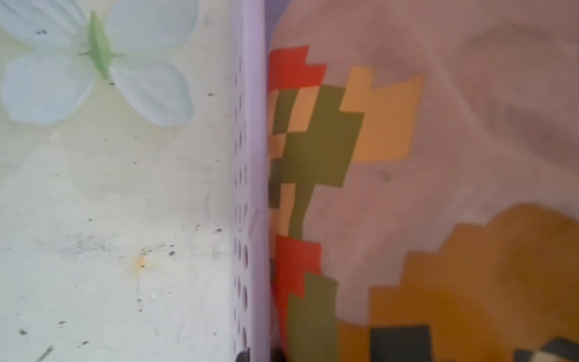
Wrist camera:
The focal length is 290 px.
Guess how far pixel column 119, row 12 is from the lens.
0.145 meters
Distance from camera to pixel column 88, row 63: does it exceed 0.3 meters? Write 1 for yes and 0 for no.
0
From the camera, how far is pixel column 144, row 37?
0.148 meters
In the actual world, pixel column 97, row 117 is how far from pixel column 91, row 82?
0.017 meters
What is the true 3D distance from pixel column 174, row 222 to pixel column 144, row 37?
0.092 meters
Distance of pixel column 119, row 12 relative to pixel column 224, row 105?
0.067 meters
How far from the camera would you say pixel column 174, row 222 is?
0.146 meters
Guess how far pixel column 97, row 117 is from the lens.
0.137 meters
